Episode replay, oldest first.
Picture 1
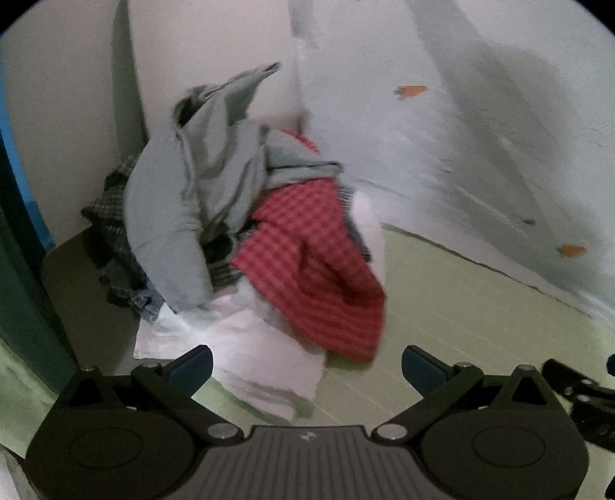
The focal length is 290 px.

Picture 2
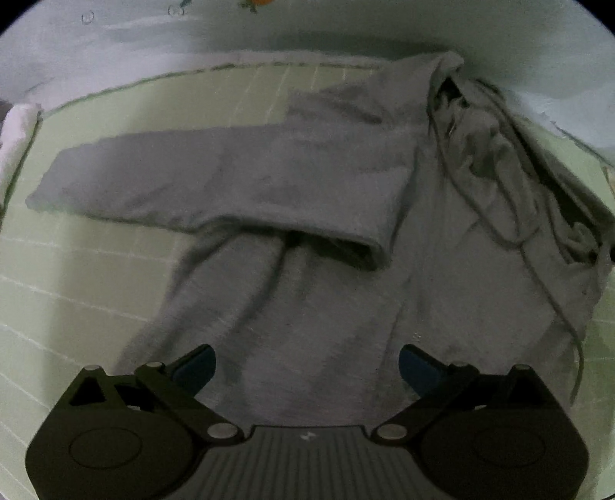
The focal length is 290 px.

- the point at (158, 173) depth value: 23.0 centimetres.
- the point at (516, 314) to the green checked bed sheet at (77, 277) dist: 37.9 centimetres.
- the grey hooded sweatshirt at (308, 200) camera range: 21.2 centimetres.
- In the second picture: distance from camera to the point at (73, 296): 17.8 centimetres.
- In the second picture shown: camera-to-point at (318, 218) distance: 20.0 centimetres.
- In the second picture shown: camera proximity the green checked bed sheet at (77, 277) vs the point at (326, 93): The green checked bed sheet at (77, 277).
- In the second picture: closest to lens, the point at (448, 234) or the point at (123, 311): The point at (123, 311).
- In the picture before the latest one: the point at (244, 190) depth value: 36.2 centimetres.
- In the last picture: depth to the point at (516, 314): 19.7 centimetres.
